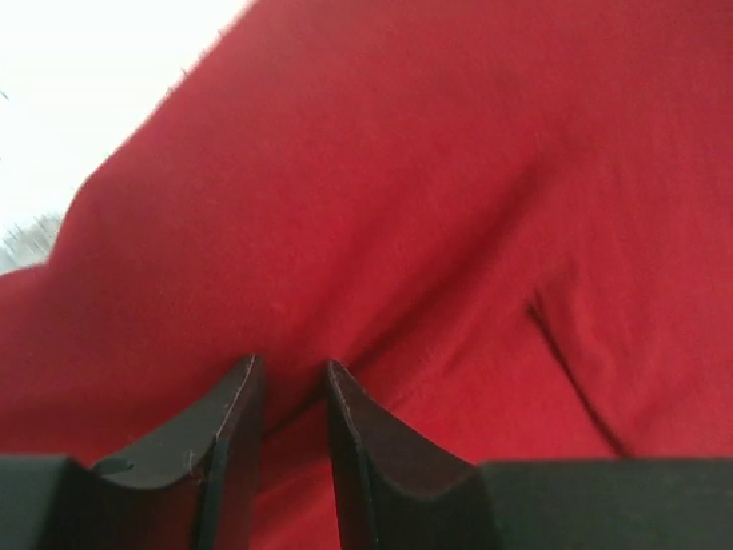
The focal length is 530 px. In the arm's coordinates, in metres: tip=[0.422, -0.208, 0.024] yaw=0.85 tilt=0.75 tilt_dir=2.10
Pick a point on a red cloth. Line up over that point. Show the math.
Red cloth: at (446, 187)
Going straight down, the gripper lands at: (290, 369)
Gap right in the image ≈ 0.046 m
Gap up in the image ≈ 0.051 m
Image right, in the arm's axes = (cos(yaw), sin(yaw)) = (cos(0.85), sin(0.85)) = (0.660, 0.751)
Image up, in the arm's axes = (-sin(yaw), cos(yaw)) = (-0.751, 0.660)
Move = gap right × image right + gap up × image up = 0.046 × (0.660, 0.751) + 0.051 × (-0.751, 0.660) = (-0.008, 0.068) m
New position = tip + move = (0.422, -0.208) + (-0.008, 0.068) = (0.414, -0.140) m
Length of the move = √((-0.008)² + 0.068²) = 0.068 m
Lined up to begin with (within 0.02 m)? 0.068 ≥ 0.02, so no
